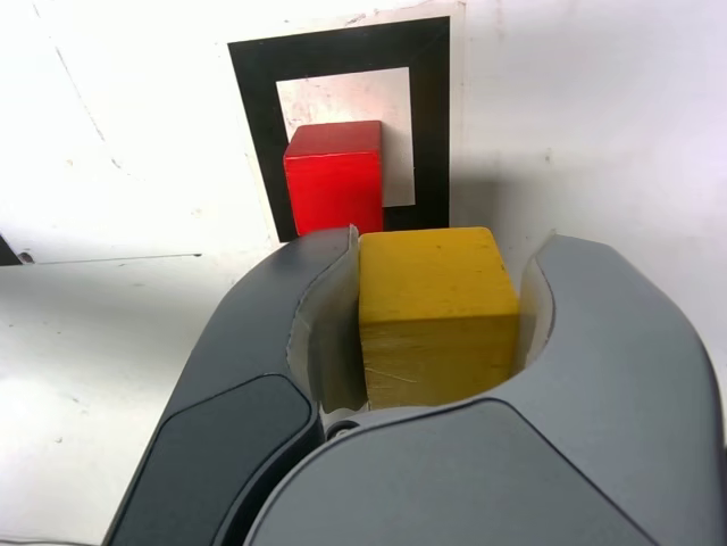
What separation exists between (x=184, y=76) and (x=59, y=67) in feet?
0.192

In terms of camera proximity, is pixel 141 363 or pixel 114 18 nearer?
pixel 114 18

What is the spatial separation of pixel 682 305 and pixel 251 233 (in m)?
0.266

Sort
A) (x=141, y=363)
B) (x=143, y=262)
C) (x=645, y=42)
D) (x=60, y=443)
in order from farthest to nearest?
(x=60, y=443) > (x=141, y=363) > (x=143, y=262) > (x=645, y=42)

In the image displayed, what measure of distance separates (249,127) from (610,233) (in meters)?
0.201

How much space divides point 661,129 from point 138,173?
264mm

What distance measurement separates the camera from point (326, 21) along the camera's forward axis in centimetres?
18.8

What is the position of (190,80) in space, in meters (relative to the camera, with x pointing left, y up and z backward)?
(0.079, 0.090, -0.205)

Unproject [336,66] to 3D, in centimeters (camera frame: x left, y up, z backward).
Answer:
(1.0, 9.3, -19.9)

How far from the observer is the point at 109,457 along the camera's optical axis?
16.64 inches

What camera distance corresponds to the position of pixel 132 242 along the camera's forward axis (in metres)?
0.264

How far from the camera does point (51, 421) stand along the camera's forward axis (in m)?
0.388

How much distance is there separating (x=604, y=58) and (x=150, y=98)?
0.683 ft

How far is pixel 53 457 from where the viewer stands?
0.428 m

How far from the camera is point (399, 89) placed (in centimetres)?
20.3

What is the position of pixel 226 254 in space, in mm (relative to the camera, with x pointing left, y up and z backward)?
(80, 12, -266)

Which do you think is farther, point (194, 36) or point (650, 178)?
point (650, 178)

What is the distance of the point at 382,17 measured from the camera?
7.32 inches

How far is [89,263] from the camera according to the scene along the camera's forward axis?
276 mm

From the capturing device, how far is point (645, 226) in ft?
0.788

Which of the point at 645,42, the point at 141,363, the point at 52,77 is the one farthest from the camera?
the point at 141,363

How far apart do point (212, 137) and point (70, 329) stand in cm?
19.5
